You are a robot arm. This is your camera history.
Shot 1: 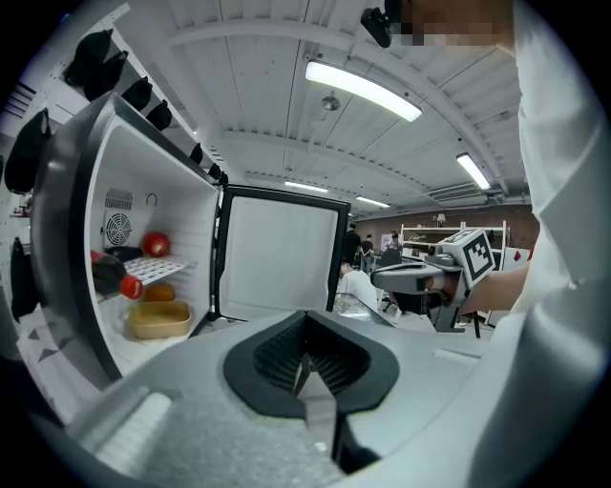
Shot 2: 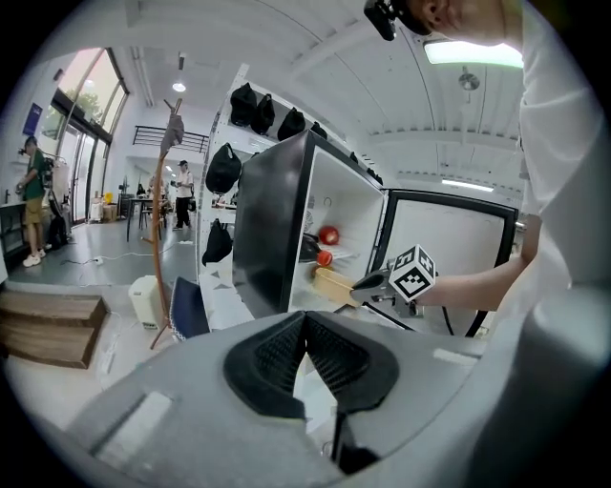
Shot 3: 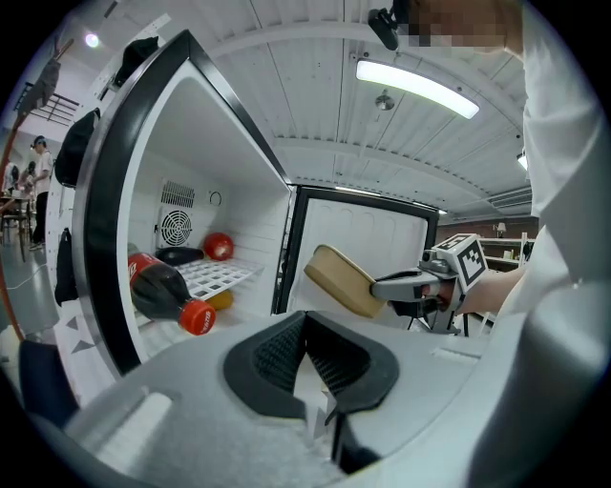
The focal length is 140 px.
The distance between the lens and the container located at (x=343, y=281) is 22 cm.
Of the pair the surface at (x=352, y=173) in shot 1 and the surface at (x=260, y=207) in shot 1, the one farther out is the surface at (x=352, y=173) in shot 1.
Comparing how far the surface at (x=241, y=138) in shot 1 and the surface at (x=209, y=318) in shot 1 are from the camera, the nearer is the surface at (x=209, y=318) in shot 1.
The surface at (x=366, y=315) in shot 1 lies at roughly 84 cm from the camera.
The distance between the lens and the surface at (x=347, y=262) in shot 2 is 60 cm.
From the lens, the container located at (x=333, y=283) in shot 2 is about 37 cm away.
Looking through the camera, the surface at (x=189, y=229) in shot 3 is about 31 cm away.
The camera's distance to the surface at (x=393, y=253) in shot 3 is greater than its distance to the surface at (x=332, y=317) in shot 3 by 25 cm.
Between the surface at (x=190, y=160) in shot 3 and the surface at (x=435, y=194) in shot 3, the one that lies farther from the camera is the surface at (x=435, y=194) in shot 3.
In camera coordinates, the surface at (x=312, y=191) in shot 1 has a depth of 432 cm.
